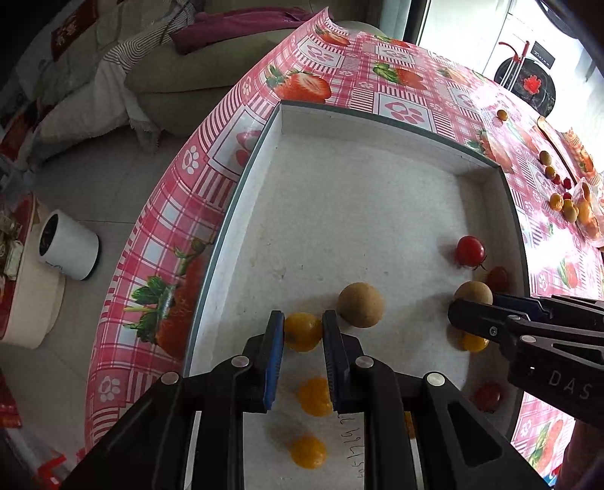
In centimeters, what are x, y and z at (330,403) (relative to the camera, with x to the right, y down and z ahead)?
(1.3, 7.5, 10.2)

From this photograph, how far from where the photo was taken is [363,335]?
12.9 centimetres

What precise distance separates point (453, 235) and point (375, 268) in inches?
2.95

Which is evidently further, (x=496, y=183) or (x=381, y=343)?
(x=496, y=183)

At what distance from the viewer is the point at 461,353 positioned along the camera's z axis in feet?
0.40

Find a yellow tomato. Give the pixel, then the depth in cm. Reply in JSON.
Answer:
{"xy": [302, 332], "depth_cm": 11.1}

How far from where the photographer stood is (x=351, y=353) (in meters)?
0.09

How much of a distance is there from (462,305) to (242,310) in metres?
0.13

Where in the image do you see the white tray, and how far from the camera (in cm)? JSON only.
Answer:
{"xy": [362, 124], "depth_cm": 15.9}

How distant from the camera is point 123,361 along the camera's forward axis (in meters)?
0.09

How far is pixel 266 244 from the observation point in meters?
0.15

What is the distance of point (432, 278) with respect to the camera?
142 mm

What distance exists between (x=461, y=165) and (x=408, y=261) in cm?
11.2

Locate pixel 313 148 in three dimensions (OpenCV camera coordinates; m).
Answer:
(0.008, -0.091, 0.179)

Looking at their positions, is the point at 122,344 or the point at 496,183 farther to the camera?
the point at 496,183

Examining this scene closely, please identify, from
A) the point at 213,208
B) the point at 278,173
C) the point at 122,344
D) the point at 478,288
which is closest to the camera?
the point at 122,344

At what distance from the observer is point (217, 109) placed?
0.426 ft

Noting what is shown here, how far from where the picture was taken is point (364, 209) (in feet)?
0.52

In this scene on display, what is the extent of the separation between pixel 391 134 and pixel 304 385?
188 millimetres
